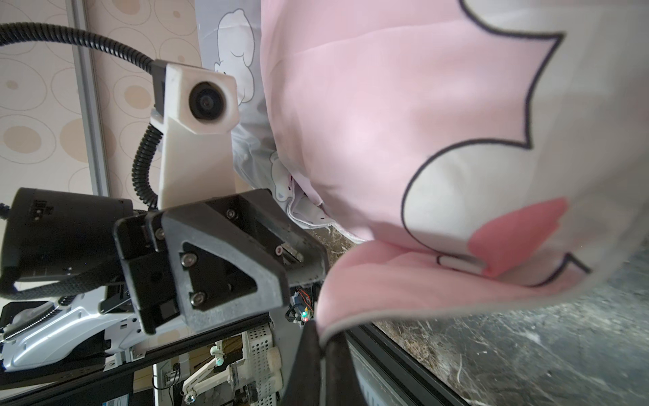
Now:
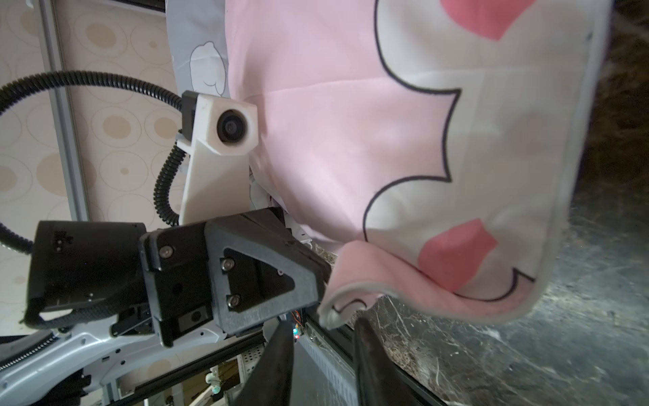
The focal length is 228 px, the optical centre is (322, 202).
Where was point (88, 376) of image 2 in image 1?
[109, 340]
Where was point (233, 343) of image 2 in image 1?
[240, 320]
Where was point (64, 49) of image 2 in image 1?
[88, 13]
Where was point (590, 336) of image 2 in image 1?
out of view
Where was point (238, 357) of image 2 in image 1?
[243, 334]
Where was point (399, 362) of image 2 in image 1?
[416, 355]
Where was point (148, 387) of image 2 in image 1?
[157, 354]
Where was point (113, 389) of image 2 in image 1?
[126, 352]
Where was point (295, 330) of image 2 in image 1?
[304, 313]
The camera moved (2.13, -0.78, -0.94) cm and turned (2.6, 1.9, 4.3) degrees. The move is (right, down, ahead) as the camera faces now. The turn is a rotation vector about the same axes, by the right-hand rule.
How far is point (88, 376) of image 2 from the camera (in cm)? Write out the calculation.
Match in image 1: (109, 340)
Lens distortion: small, but non-square pixels can throw off triangulation
Depth by eye ≈ 29.9 cm
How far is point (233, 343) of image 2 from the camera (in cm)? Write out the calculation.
Match in image 1: (240, 320)
Lens distortion: small, but non-square pixels can throw off triangulation
Depth by eye ≈ 69.9 cm
